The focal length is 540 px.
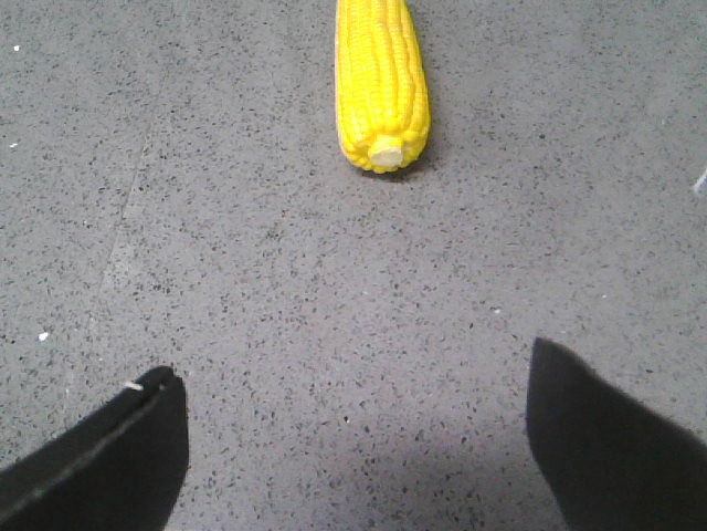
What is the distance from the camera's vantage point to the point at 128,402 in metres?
0.096

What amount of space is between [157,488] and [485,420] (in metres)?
0.171

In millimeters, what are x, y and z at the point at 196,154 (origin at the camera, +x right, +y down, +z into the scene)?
(-91, -58, 323)

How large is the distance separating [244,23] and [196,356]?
0.804 ft

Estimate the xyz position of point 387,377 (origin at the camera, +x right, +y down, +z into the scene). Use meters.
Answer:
(0.017, 0.058, 0.251)

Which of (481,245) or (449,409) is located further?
(481,245)

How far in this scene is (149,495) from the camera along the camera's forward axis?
97 millimetres

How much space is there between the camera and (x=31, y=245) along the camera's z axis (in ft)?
0.960

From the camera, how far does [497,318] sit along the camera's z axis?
0.868ft

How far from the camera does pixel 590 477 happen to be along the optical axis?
0.092 m

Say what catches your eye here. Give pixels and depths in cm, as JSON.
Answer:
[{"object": "corn", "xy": [381, 81], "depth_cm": 28.8}]

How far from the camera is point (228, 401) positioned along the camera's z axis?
24.7cm

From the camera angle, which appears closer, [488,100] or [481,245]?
[481,245]

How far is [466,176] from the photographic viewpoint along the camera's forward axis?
31.0cm

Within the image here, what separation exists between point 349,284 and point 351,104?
0.096 metres

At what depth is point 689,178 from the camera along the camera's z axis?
0.306 meters

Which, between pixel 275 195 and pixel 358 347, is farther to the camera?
pixel 275 195

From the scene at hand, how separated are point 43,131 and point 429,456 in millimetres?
291
